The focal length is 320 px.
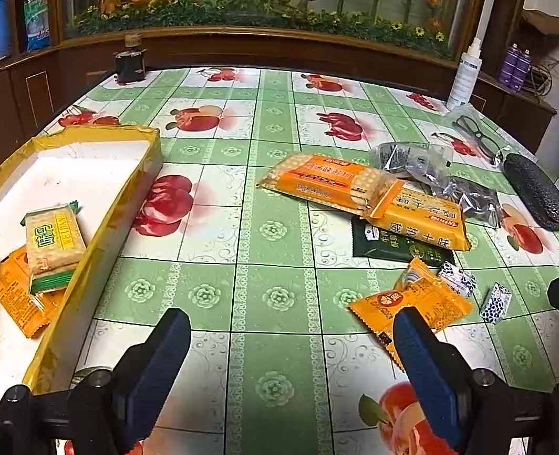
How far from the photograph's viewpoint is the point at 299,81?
0.57m

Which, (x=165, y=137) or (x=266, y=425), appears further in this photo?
(x=165, y=137)

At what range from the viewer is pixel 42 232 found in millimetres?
203

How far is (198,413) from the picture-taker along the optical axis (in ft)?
0.53

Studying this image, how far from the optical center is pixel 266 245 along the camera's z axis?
263mm

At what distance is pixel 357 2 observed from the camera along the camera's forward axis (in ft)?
3.58

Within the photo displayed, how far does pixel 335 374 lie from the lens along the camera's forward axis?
187 mm

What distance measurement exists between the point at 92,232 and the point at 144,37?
1143mm

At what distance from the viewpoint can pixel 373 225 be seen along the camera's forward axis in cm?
27.7

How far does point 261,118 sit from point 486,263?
0.34 metres

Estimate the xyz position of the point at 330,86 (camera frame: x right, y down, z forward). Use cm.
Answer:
(9.6, -26.8, 57.1)

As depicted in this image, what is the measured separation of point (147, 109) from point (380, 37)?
3.748 feet

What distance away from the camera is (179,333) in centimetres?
10.5

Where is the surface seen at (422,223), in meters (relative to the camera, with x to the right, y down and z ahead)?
(0.119, -0.003, 0.253)

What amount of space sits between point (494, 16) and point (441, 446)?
177.3 centimetres

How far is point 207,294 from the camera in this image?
223 mm

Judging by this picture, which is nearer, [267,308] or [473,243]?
[267,308]

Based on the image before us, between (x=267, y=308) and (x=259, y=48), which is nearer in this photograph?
(x=267, y=308)

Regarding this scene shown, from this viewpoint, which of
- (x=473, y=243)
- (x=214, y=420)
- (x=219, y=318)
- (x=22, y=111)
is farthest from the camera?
(x=22, y=111)

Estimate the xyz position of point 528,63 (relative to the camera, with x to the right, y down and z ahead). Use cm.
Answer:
(112.6, -74.9, 100.6)

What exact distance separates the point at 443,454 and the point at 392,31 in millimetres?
1462

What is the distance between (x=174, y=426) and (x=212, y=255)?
133 mm

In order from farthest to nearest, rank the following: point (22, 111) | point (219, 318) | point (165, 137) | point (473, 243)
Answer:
1. point (22, 111)
2. point (165, 137)
3. point (473, 243)
4. point (219, 318)
